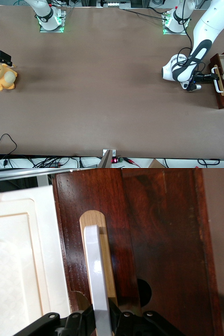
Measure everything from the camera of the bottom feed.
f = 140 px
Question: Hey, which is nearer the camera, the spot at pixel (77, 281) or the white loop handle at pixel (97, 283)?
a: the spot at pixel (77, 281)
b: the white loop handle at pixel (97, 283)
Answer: b

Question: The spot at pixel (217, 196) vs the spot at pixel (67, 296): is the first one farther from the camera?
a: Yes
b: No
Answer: b

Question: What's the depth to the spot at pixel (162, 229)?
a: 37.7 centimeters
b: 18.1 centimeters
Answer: b

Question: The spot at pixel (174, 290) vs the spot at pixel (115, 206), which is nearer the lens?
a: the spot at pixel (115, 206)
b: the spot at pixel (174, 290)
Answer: a

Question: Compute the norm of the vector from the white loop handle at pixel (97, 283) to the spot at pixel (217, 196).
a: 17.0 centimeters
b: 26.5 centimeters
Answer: a

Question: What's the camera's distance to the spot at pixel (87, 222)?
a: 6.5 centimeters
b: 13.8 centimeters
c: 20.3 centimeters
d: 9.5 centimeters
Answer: b

